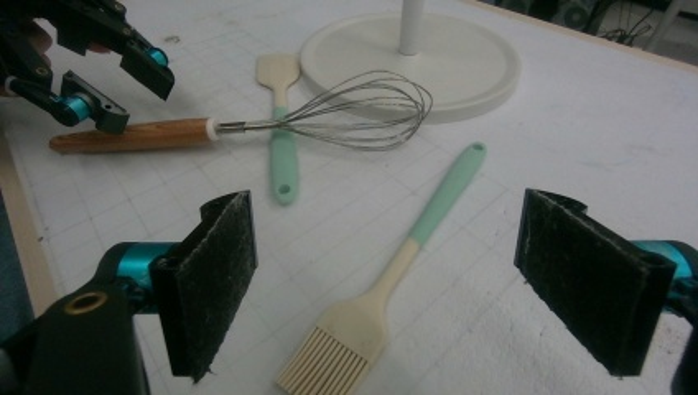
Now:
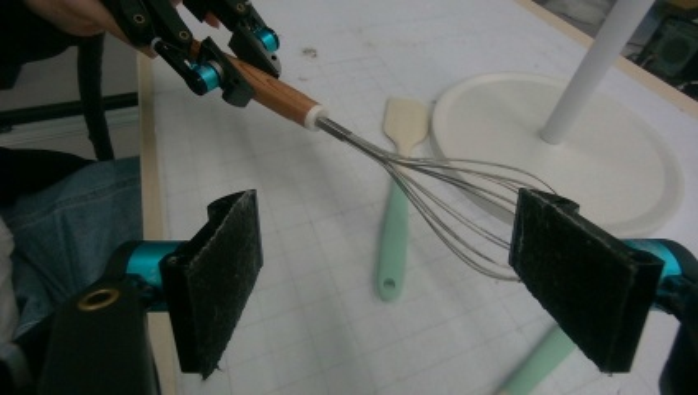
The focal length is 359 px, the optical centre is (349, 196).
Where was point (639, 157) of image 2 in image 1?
[482, 49]
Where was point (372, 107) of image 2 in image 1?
[244, 67]
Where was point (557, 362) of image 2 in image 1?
[450, 205]
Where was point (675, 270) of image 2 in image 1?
on the gripper
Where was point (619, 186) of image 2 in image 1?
[471, 71]
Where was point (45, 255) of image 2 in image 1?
out of view
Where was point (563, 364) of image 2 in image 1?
[456, 206]
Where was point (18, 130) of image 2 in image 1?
out of view
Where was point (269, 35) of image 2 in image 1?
moved
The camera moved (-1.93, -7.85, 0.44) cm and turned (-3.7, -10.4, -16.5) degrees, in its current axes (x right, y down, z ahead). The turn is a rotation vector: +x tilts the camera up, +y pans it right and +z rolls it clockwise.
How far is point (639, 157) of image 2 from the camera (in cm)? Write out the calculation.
Same point in image 1: (482, 49)
Lens distortion: small
Without the rotation = (482, 49) rotated by (3.7, 10.4, 16.5) degrees = (613, 65)
Disparity in y = 65 - 157 = -92 px
Pixels from centre = 65 - 196 = -131 px
Depth = (focal length · move down - pixels from centre · move ahead) / disparity = (359 · (-7.85) - (-131) · 0.44) / (-92) = (-2818.15 - (-57.64)) / (-92) = -2760.51 / (-92) = 30.0 cm
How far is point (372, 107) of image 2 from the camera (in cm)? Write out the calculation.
Same point in image 1: (244, 67)
Lens distortion: small
Without the rotation = (244, 67) rotated by (3.7, 10.4, 16.5) degrees = (353, 29)
Disparity in y = 29 - 107 = -78 px
Pixels from centre = 29 - 196 = -167 px
Depth = (focal length · move down - pixels from centre · move ahead) / disparity = (359 · (-7.85) - (-167) · 0.44) / (-78) = (-2818.15 - (-73.48)) / (-78) = -2744.67 / (-78) = 35.2 cm
